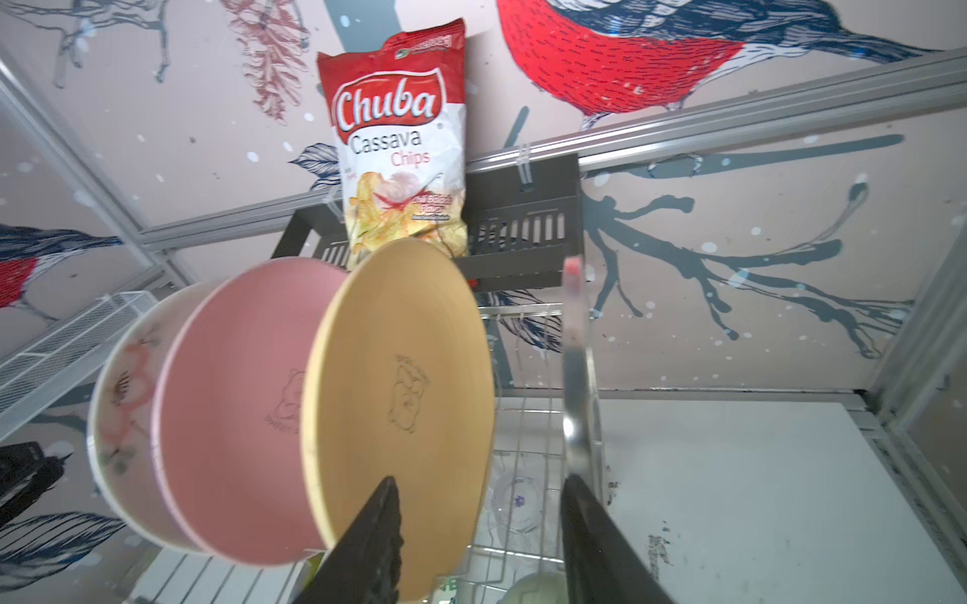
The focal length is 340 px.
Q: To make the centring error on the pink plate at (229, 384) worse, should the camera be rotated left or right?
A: right
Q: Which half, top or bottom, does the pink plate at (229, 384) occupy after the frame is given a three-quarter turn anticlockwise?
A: top
